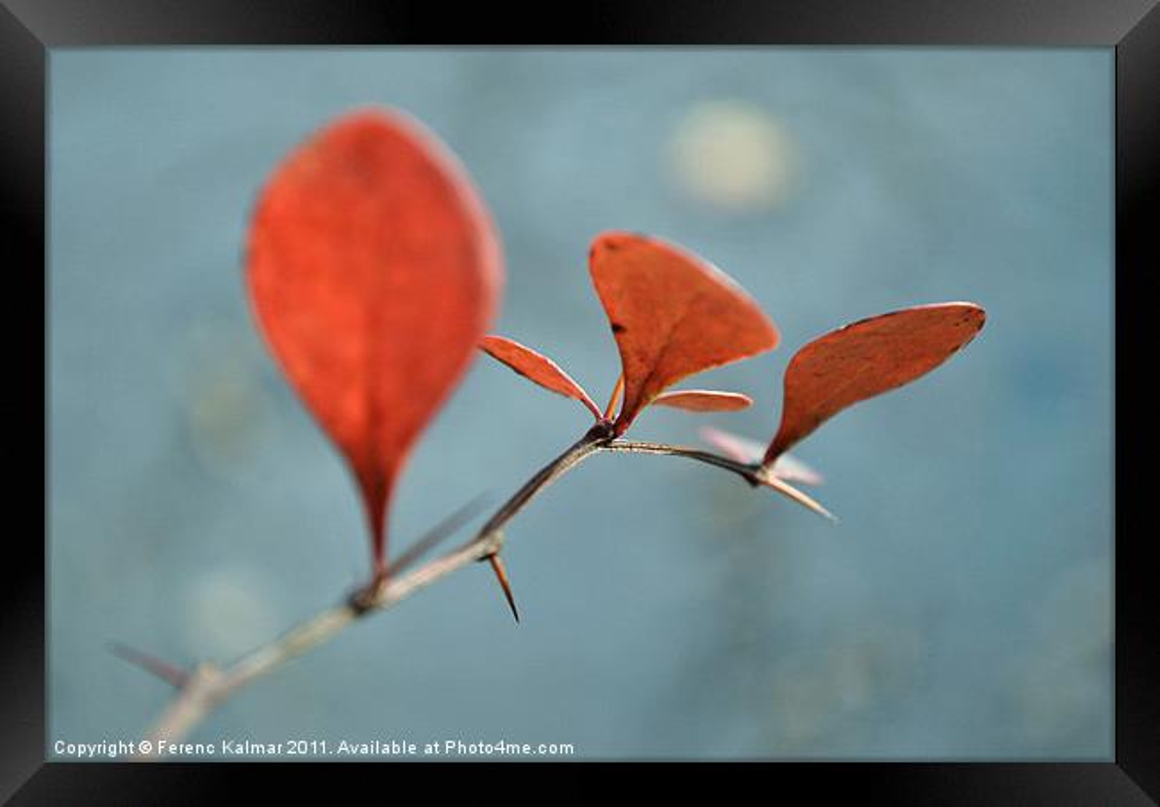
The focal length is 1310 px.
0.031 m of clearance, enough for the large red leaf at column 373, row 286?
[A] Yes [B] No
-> [A] Yes
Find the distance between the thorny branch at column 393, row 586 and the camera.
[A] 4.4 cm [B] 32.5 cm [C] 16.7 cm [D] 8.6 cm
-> [D] 8.6 cm
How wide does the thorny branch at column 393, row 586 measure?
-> 0.2 cm.
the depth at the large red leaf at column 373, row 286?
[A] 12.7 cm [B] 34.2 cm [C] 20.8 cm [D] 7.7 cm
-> [D] 7.7 cm
